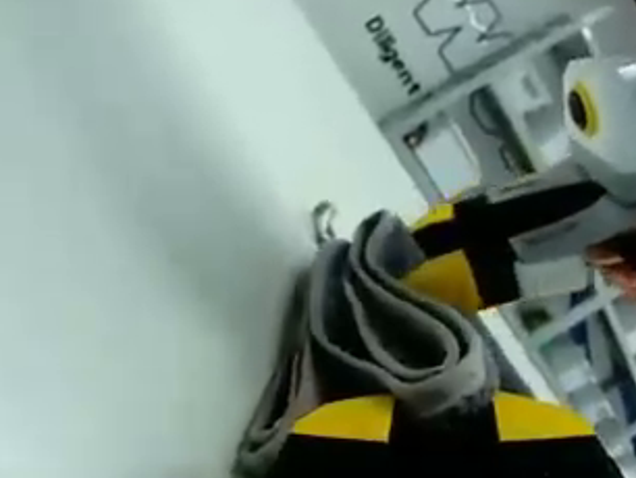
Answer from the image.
Operator: Report the depth value at the surface at (x=514, y=17).
1. 1.43 metres 2. 2.37 metres 3. 0.86 metres
Robot: 2.
Operator: Depth of the surface at (x=456, y=65) from the viewer?
1. 4.74 metres 2. 8.79 metres 3. 16.29 metres 4. 2.56 metres
Robot: 4.
Operator: Could you tell me how far apart the surface at (x=202, y=183) and the surface at (x=514, y=17) really are?
1. 1.57 metres 2. 2.88 metres
Robot: 2.
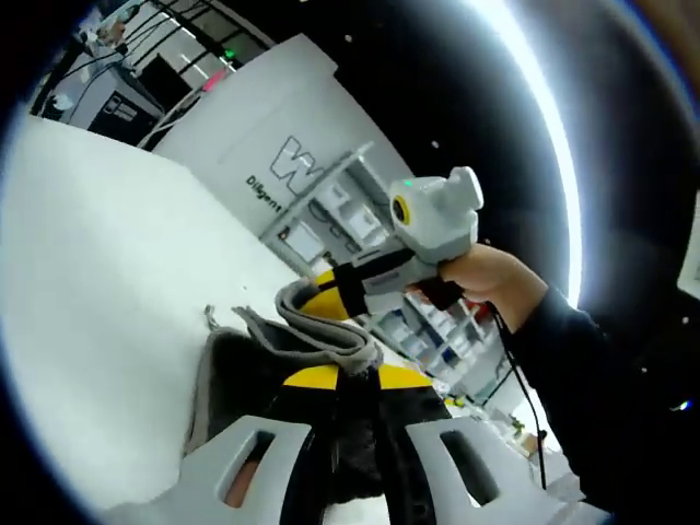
Operator: Report the depth value at the surface at (x=503, y=202).
1. 2.38 metres 2. 1.04 metres 3. 1.57 metres
Robot: 1.
Operator: Depth of the surface at (x=383, y=323) from the viewer?
1. 7.01 metres 2. 3.35 metres 3. 1.60 metres
Robot: 2.
Operator: Could you tell me how far apart the surface at (x=500, y=165) and the surface at (x=282, y=89) really are?
1. 1.32 metres 2. 0.66 metres 3. 2.64 metres 4. 0.33 metres
Robot: 3.
